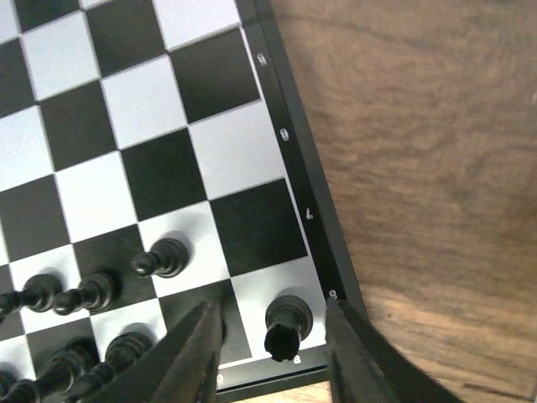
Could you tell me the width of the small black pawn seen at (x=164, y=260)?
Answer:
roughly 1.3 cm
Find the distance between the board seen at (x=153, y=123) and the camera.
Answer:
That's 13.5 cm.
